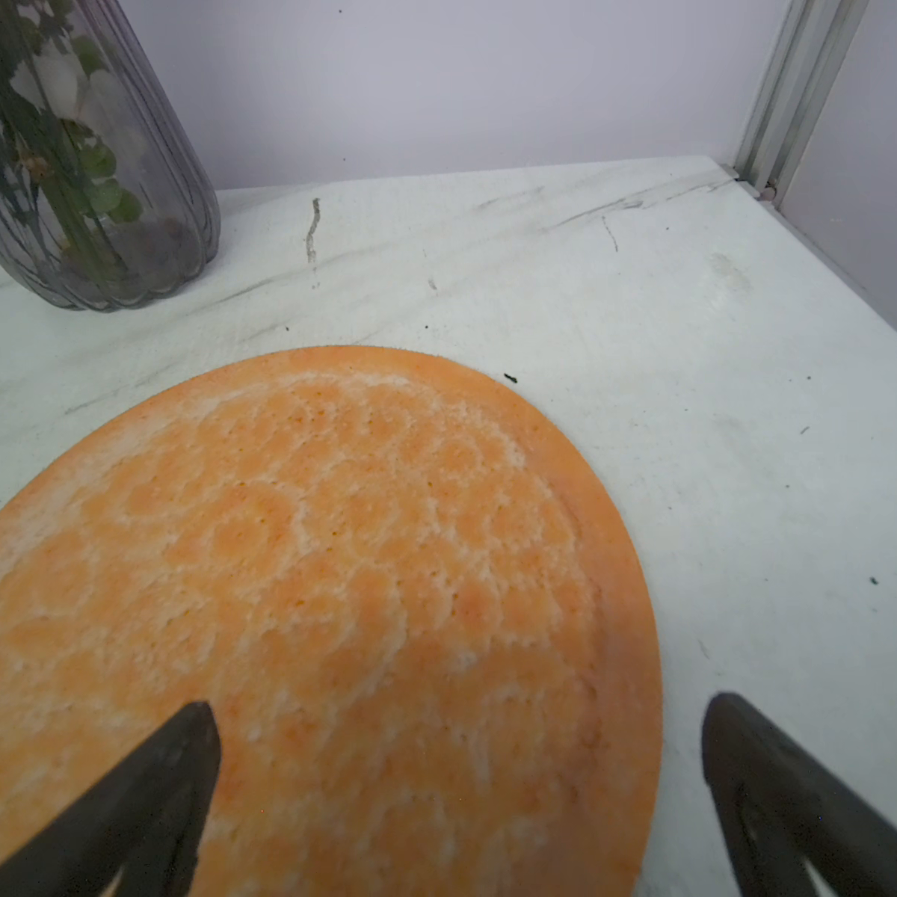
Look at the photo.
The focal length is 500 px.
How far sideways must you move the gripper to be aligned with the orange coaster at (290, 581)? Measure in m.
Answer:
Something like 0.052 m left.
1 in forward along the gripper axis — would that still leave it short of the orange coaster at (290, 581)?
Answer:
Yes
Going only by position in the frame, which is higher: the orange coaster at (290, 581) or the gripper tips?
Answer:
In the frame, the orange coaster at (290, 581) appears higher than the gripper tips.
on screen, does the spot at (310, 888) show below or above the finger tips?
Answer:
The spot at (310, 888) appears below the finger tips in the camera image.
